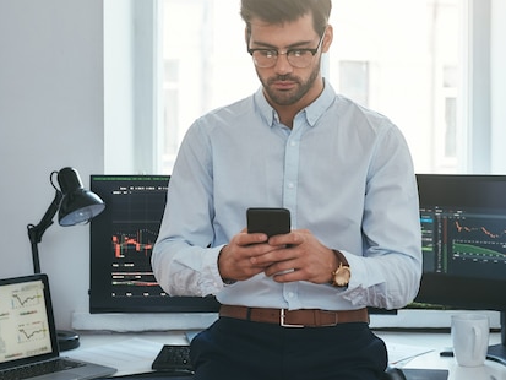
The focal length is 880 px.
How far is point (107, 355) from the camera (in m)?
2.32
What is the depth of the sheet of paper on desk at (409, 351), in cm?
232.4
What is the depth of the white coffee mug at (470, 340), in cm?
218.4
